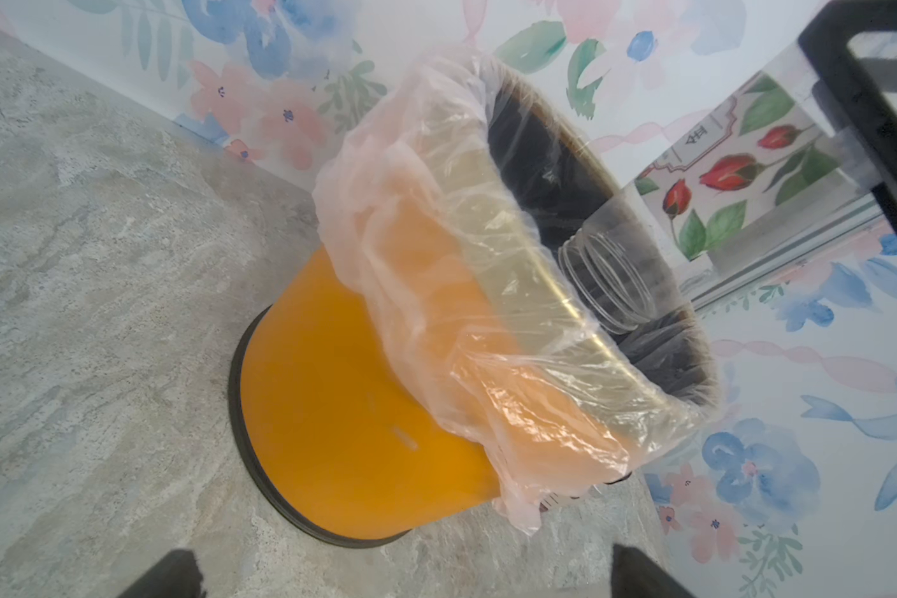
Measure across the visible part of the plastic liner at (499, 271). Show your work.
Actual size ≈ 19.0 cm
Endpoints: (386, 97), (630, 471)
Size in the image = √((630 − 386)² + (471 − 97)²) = 447 px
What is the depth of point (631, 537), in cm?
60.6
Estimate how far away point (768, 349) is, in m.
0.69
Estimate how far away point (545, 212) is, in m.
0.36
